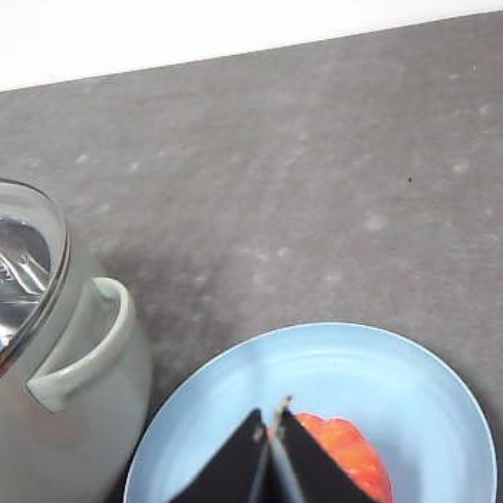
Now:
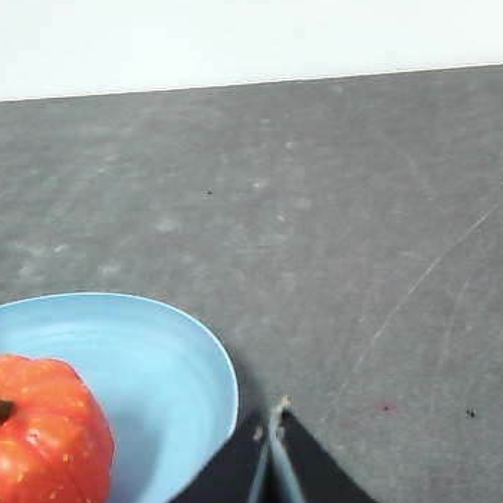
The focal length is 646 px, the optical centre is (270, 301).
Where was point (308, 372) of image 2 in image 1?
out of view
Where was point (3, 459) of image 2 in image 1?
out of view
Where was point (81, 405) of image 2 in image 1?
[374, 468]
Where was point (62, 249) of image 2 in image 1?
[285, 253]
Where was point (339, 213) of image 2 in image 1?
out of view
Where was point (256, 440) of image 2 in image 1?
on the gripper
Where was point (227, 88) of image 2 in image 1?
[404, 29]
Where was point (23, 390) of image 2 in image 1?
hidden
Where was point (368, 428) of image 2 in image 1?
out of view
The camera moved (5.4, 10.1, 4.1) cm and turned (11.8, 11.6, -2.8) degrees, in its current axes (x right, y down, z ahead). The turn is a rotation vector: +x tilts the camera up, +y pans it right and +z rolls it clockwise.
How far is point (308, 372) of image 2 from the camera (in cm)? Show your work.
Match in image 1: out of view, so can't triangulate
Depth ≈ 32.5 cm
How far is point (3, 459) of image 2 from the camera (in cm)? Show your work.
Match in image 1: out of view, so can't triangulate
Depth ≈ 22.2 cm
